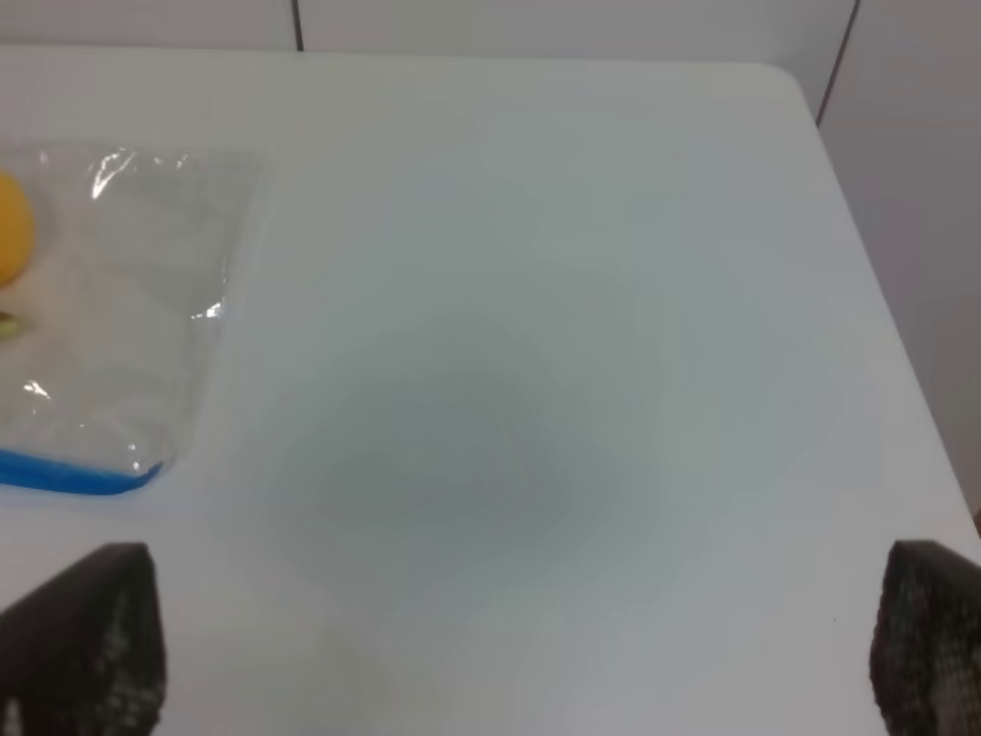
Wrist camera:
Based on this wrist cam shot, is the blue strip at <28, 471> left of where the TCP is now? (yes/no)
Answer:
Yes
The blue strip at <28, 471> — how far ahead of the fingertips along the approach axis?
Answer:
That'd be 27.8 cm.
